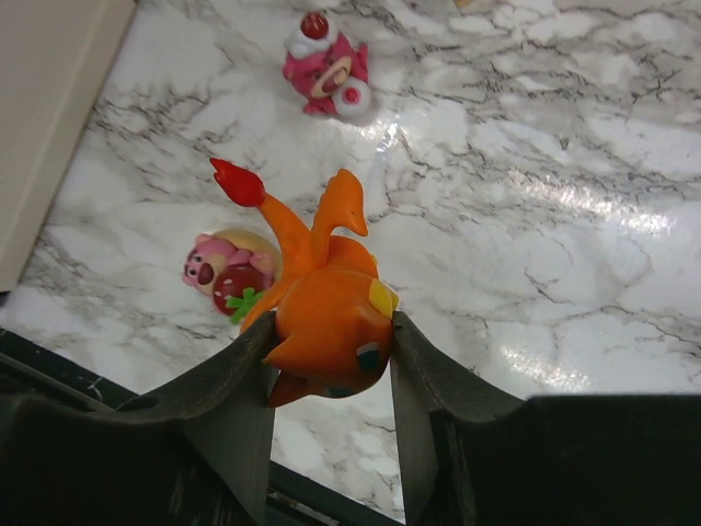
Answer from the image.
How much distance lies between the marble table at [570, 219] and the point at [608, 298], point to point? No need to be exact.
~0.05 m

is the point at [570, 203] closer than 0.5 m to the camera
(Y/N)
Y

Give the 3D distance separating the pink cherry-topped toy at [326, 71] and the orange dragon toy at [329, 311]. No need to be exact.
~0.15 m

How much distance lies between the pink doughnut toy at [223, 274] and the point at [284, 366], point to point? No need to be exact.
~0.14 m

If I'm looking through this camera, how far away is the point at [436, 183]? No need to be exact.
~0.26 m

